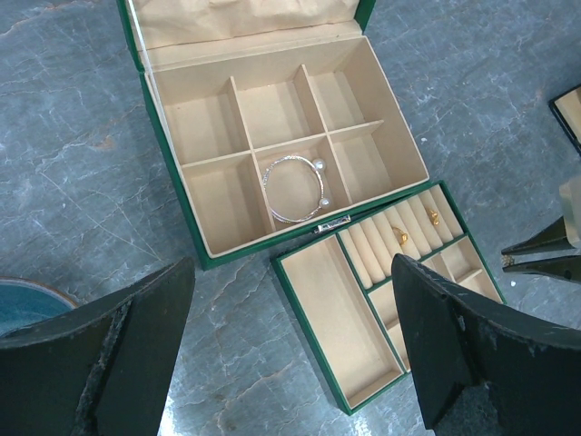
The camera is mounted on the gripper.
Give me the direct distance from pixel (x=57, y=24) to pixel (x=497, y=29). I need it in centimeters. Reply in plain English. 56.5cm
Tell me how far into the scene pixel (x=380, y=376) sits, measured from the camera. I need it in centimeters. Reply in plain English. Close to 34.9cm.
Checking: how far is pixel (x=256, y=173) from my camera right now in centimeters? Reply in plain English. I'd estimate 32.7cm.
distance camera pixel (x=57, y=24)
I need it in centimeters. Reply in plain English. 34.2cm from the camera.
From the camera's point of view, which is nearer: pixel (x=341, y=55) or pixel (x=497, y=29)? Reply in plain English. Closer: pixel (x=341, y=55)
